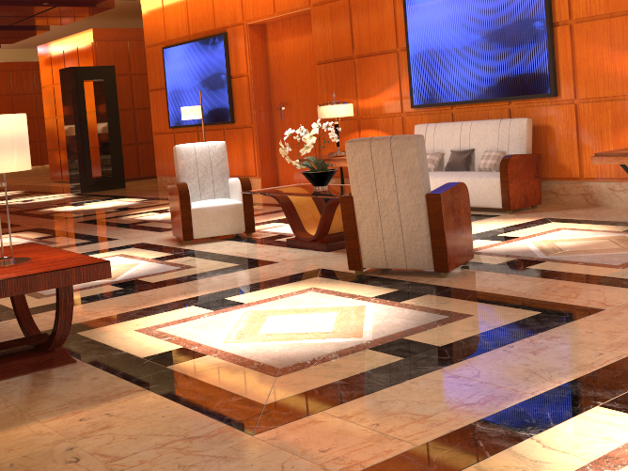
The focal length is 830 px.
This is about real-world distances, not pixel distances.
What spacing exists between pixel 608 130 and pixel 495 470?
633 cm

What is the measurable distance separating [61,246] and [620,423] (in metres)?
6.69

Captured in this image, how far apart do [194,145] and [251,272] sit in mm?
2518

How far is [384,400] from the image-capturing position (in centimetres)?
338

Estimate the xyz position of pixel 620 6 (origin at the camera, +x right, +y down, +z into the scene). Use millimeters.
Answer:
(2921, -2189, 7995)

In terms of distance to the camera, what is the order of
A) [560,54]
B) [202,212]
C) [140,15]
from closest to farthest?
[202,212] < [560,54] < [140,15]

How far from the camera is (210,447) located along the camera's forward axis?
3018 mm

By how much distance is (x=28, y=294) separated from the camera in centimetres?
609

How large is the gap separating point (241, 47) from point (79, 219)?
3.73m

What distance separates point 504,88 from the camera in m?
9.10

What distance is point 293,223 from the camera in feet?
24.3

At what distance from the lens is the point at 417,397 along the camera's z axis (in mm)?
3397

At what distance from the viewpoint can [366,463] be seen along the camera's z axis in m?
2.81

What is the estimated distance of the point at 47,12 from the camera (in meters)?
13.7

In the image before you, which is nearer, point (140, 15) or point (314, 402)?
point (314, 402)

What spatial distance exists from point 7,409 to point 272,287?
244 cm

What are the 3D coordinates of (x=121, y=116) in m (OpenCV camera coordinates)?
(-4.39, -2.72, 18.64)

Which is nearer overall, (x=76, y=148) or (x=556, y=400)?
(x=556, y=400)

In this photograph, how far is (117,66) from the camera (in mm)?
18491

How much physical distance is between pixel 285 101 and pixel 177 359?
896 cm

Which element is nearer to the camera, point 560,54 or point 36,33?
point 560,54

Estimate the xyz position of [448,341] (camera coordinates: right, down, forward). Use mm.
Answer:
(646, 506, 4138)

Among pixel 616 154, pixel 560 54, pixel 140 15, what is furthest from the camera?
pixel 140 15
